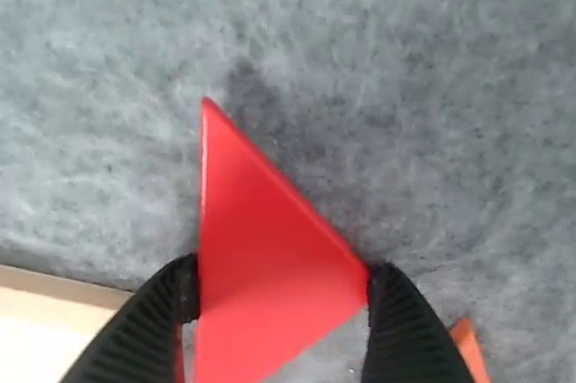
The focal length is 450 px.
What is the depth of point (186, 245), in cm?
12.2
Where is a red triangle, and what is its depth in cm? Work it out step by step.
Position in the image: (283, 281)
Edges: (198, 260), (362, 264)
Apparent span = √((362 − 198)² + (264 − 260)²) = 164 px
True span ≈ 4.2 cm
Depth = focal length × true span ÷ apparent span = 450 × 4.2 ÷ 164 = 11.5 cm
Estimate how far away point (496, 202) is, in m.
0.116
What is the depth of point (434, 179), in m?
0.114
